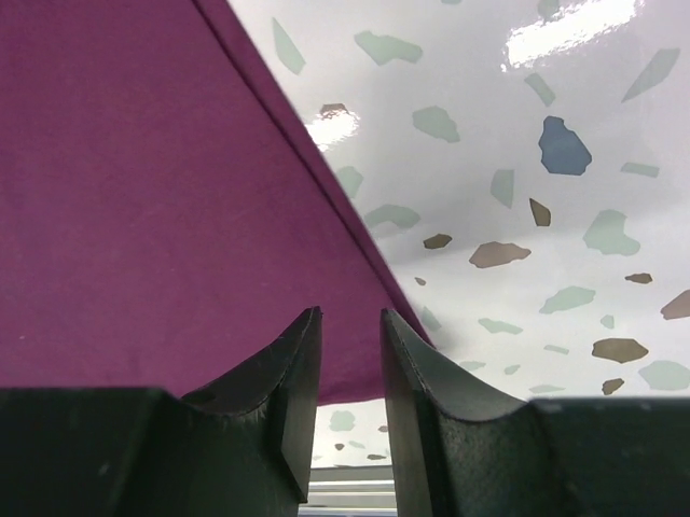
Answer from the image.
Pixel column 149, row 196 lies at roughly 6 in from the camera.
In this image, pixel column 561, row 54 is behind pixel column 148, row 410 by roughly 3 in.
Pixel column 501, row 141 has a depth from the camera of 5 in.
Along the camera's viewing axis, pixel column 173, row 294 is 8 in out.
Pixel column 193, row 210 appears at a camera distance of 7 in.
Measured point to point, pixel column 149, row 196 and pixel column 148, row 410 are 6 in apart.
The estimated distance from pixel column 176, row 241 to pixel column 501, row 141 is 5 in.
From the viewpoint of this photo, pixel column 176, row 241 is 7 in away.
